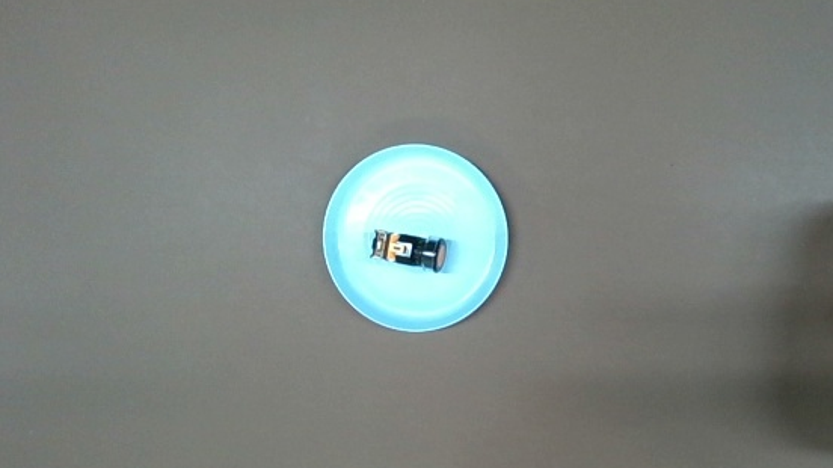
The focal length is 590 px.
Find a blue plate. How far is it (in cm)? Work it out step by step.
Position in the image: (420, 190)
Edge pixels: (415, 145), (415, 331)
Apparent size = 331 - 145 = 186 px
Actual size ≈ 18.5 cm
Depth = focal length × actual size / apparent size = 590 × 18.5 / 186 = 58.7 cm
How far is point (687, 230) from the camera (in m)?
0.584
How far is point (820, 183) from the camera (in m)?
0.572
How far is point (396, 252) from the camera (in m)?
0.563
